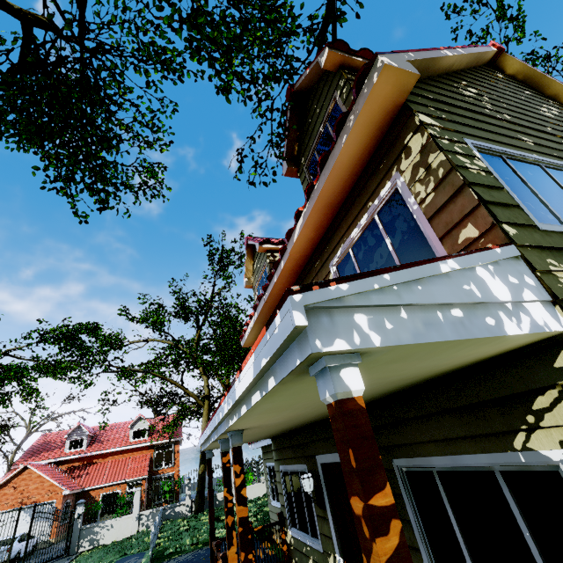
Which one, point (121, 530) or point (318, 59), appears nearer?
point (318, 59)

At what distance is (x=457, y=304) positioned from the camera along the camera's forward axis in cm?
171

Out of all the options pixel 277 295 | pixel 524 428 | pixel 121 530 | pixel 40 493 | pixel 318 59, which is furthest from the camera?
pixel 40 493

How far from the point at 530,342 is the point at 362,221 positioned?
2.52 meters

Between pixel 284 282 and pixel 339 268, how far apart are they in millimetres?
1925

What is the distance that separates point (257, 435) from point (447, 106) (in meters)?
6.55

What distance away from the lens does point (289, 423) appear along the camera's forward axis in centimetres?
460

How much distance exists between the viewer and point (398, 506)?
3.44 metres

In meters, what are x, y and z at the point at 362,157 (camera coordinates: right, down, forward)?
(1.14, -1.73, 3.95)

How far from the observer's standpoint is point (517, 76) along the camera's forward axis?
632 centimetres

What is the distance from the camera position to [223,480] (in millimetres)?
4570

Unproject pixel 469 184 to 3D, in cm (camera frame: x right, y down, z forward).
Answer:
(176, -91, 264)

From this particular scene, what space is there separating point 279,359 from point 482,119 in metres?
4.46

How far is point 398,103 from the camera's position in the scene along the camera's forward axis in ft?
11.1

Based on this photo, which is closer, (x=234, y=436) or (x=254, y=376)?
(x=254, y=376)

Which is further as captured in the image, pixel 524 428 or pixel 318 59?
pixel 318 59

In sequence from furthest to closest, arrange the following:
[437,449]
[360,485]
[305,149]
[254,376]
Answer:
1. [305,149]
2. [437,449]
3. [254,376]
4. [360,485]

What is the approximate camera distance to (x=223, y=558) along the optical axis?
16.0 ft

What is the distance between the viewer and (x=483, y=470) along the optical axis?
2502 millimetres

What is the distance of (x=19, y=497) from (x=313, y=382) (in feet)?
112

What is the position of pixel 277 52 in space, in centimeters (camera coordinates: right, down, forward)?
(-8, -485, 596)

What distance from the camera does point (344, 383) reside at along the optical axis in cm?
131

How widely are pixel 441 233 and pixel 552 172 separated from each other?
90.0 inches
